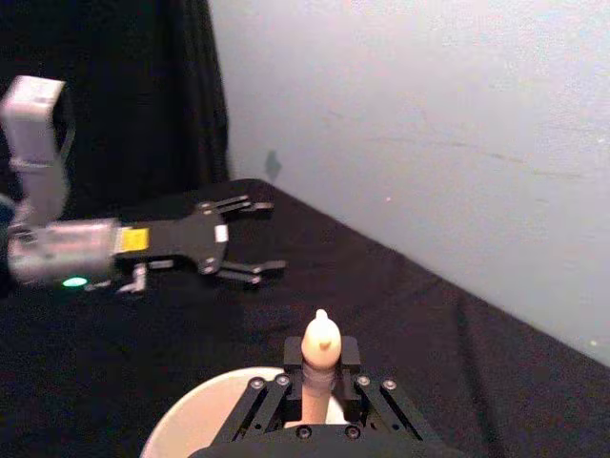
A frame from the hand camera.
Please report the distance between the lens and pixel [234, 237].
63.0cm

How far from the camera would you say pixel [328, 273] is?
52.4cm

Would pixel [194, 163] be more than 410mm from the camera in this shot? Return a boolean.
true

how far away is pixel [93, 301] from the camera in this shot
47.3cm

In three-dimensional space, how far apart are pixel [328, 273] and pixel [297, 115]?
31.7cm

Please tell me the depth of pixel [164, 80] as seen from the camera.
86.8cm

